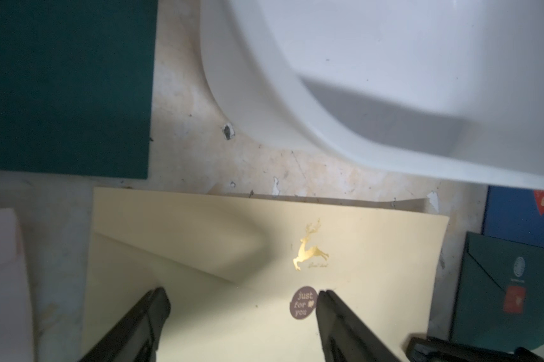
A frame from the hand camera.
Compared with the dark green envelope @ (52, 53), does the yellow envelope @ (211, 247) have more room between it and the photo's top edge?
=> yes
With image rows numbered from the top starting at zero, is the row number of the dark green envelope @ (52, 53) smaller than that of the yellow envelope @ (211, 247)?
=> yes
After rotating the image 180 degrees, does the dark green envelope @ (52, 53) appear to the left of the yellow envelope @ (211, 247)?
=> no
Quick one, camera's view: which side of the dark green envelope @ (52, 53) is farther from the gripper, right or left?
=> left
